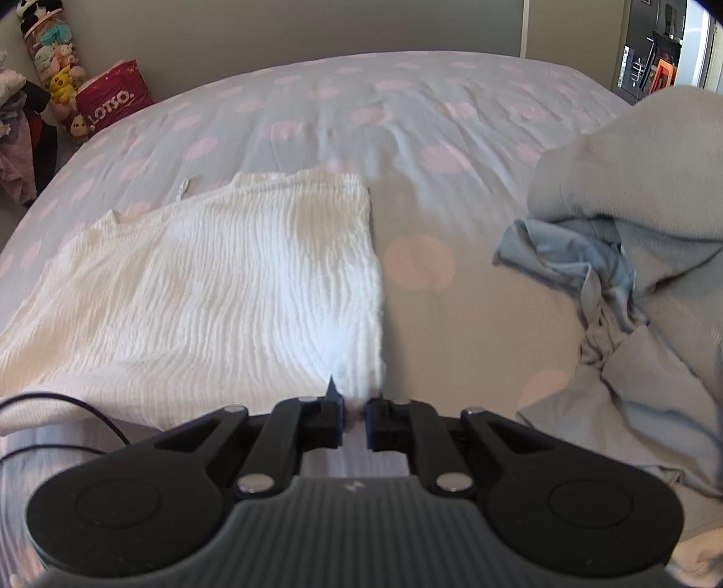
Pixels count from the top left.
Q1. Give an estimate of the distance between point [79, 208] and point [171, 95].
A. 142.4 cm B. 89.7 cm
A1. A

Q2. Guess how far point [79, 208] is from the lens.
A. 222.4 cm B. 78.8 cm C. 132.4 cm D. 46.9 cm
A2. D

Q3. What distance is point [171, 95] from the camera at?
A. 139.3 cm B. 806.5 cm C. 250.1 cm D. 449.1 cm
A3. A

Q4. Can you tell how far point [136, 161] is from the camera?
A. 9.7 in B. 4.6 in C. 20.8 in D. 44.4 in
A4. C

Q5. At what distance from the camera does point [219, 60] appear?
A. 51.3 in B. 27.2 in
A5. A

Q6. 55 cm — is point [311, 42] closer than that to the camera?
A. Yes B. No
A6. B

